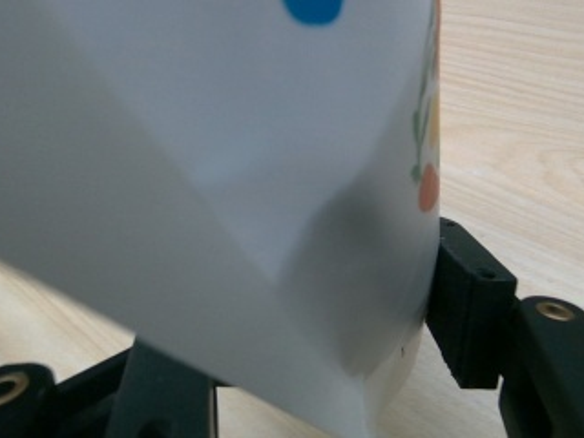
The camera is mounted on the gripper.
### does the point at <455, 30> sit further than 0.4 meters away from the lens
No.

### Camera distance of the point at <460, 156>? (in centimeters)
18.7 centimeters.

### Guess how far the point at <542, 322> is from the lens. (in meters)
0.062 meters.

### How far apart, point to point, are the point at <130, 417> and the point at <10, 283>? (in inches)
7.2 inches.

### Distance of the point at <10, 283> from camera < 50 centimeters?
Yes.

